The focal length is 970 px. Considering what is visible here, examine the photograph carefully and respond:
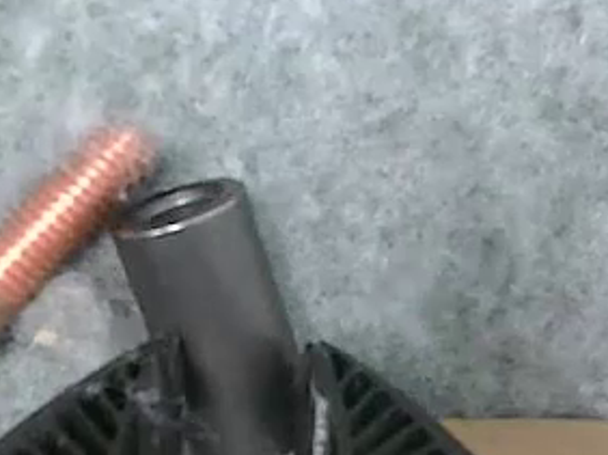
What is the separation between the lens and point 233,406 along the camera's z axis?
12.3 cm

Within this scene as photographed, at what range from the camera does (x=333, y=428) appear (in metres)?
0.111

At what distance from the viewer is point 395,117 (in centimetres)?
14.8

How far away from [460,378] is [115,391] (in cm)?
6.4

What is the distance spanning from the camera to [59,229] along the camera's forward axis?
0.405 ft

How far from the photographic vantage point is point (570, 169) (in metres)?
0.159

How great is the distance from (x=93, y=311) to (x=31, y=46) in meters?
0.037

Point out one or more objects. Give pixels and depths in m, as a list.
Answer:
- black sleeve (208, 315): 0.119 m

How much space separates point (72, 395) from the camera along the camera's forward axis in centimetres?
11.2

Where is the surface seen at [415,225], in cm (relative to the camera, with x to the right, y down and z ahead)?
(1.7, 0.0, 15.2)

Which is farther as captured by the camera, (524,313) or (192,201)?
(524,313)

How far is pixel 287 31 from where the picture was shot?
0.141 m

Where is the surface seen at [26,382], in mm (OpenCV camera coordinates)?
(-38, 21, 132)

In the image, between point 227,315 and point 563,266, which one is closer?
point 227,315

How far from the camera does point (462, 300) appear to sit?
156 millimetres

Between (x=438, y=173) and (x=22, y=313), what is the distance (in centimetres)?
6.6
